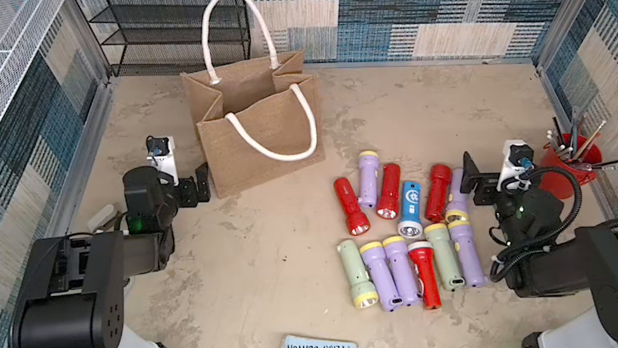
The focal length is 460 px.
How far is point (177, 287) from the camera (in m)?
0.87
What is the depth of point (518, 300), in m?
0.85
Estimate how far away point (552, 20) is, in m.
1.17
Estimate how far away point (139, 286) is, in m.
0.87
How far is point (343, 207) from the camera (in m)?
0.95
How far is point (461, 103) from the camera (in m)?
1.15
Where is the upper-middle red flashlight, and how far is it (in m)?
(387, 208), 0.944 m
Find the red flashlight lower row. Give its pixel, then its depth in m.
(421, 253), 0.871 m
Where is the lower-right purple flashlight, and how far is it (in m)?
(396, 249), 0.879 m
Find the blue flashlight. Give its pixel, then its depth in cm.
(410, 227), 91.0 cm
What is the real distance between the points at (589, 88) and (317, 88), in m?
0.67
